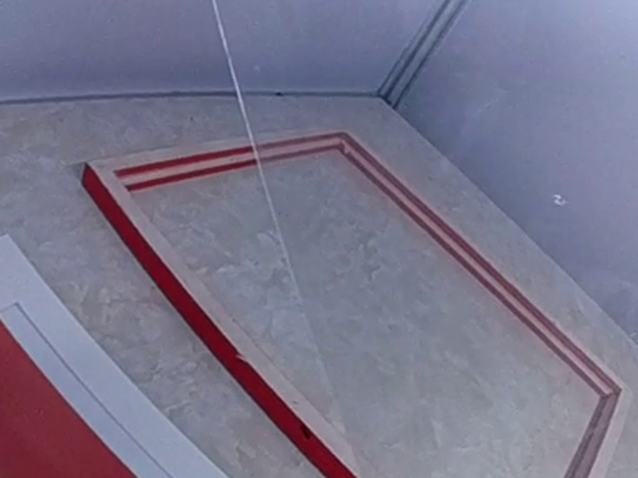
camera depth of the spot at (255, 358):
35.4cm
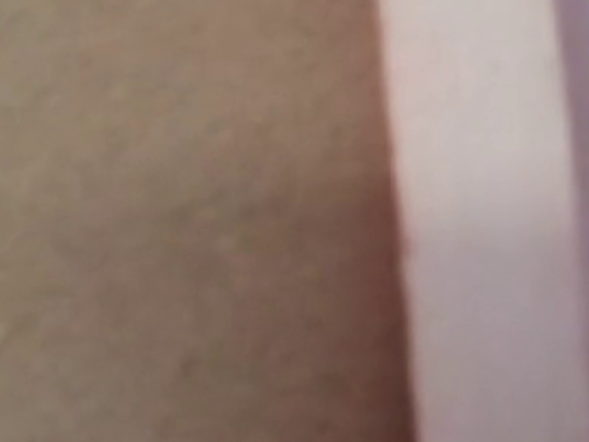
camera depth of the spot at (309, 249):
10.6cm
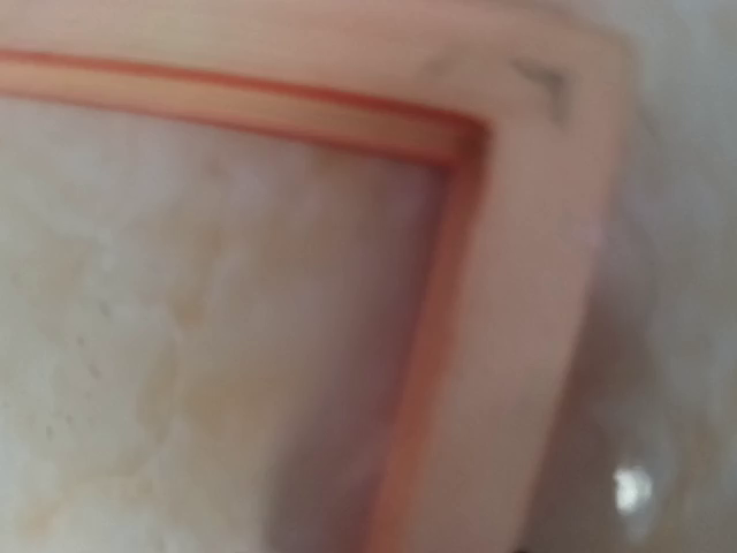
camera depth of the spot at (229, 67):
8.8cm
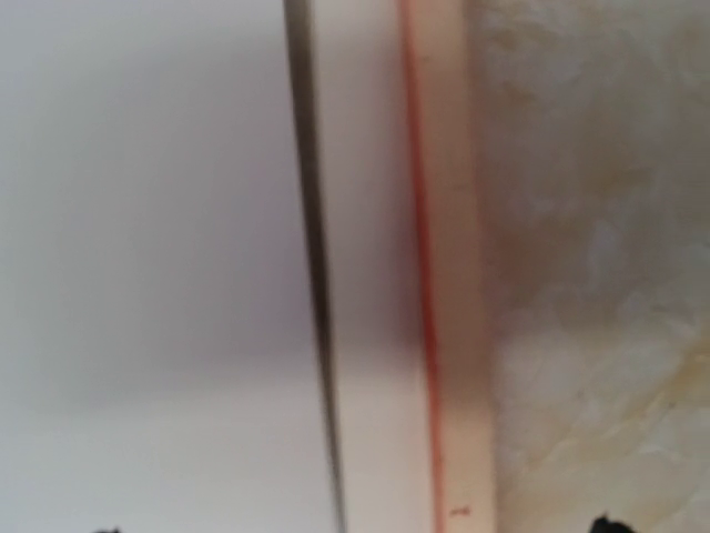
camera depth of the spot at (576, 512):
17.1cm
